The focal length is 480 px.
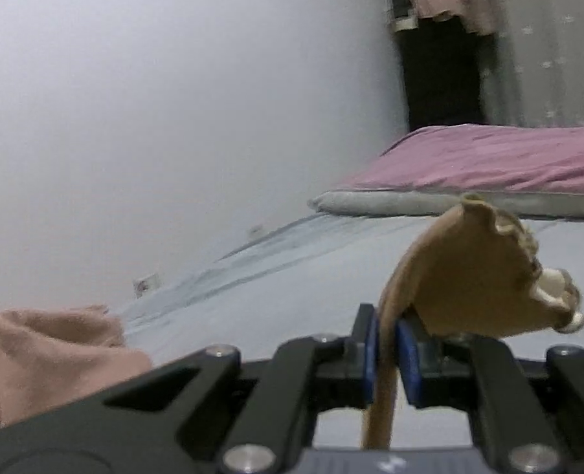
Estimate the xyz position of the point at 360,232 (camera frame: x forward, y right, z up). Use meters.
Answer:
(1.141, 0.165, 0.011)

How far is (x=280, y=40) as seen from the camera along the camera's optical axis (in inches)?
77.99

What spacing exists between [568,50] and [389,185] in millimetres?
1356

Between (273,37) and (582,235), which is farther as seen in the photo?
(273,37)

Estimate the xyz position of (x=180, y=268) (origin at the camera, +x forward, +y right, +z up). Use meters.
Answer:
(1.802, -0.427, -0.121)

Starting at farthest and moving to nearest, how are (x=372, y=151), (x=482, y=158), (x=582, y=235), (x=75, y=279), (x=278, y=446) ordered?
(x=372, y=151) → (x=75, y=279) → (x=482, y=158) → (x=582, y=235) → (x=278, y=446)

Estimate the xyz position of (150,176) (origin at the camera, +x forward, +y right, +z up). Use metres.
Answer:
(1.706, -0.526, 0.210)

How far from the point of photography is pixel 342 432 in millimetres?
499

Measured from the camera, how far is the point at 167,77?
1710 mm

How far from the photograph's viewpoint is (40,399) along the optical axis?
48.7 centimetres

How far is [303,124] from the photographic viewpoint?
2.079m

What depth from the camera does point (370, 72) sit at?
2.287 metres

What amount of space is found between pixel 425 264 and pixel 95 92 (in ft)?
5.549

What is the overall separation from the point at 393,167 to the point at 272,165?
76.7cm

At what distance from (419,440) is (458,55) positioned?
2121 millimetres

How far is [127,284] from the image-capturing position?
5.515ft

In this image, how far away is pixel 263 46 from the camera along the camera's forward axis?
1.935 meters

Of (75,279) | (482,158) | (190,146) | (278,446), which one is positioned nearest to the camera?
(278,446)

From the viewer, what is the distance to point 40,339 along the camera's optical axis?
515 millimetres

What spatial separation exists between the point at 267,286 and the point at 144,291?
35.17 inches

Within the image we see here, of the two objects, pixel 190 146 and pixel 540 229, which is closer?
pixel 540 229

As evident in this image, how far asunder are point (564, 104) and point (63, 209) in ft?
7.029
